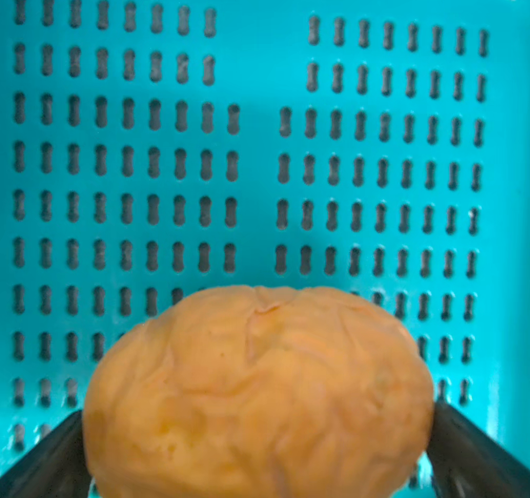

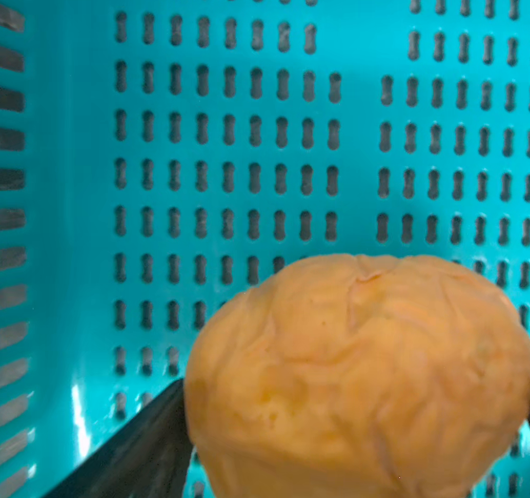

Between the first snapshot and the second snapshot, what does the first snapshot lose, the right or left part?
Left.
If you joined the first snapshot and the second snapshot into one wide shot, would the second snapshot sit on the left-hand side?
Yes.
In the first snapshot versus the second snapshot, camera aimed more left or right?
Right.
